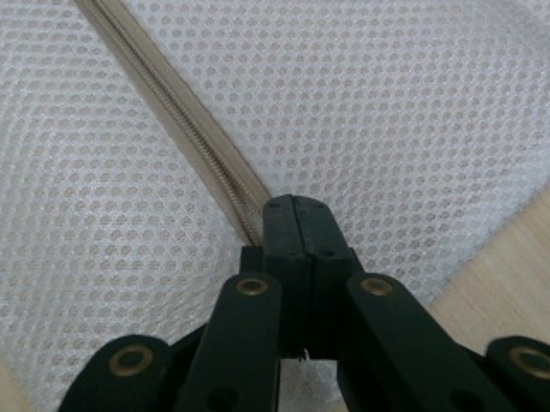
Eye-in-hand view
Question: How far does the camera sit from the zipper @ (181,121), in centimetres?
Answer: About 12.2cm.

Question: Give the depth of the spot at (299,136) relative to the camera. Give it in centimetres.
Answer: Looks like 12.7cm.

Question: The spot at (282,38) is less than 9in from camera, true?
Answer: yep

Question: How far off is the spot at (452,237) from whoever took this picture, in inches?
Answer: Close to 4.7in.

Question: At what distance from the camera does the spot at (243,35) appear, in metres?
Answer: I'd estimate 0.128m.

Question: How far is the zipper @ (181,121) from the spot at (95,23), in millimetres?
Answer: About 47mm, straight-line.

